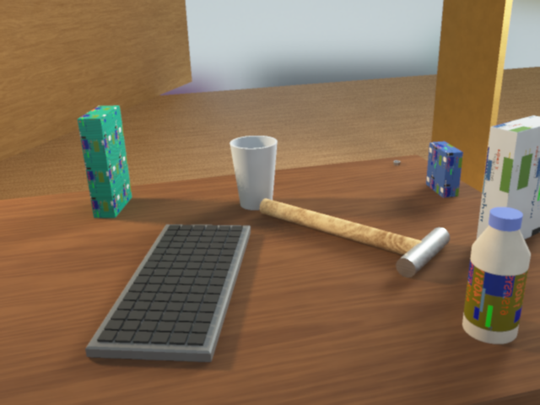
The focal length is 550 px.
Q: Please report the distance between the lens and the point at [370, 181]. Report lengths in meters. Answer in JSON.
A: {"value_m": 1.016}
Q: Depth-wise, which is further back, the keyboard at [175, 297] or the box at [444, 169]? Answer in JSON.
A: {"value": "box"}
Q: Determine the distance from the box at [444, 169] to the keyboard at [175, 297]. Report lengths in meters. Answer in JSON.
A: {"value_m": 0.518}
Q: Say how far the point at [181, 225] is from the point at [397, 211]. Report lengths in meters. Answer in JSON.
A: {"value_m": 0.346}
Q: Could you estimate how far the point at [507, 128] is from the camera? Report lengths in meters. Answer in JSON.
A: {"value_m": 0.708}
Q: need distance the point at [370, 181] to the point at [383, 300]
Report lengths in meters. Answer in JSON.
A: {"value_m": 0.404}
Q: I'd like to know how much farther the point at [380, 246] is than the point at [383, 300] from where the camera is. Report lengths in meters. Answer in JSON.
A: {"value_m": 0.111}
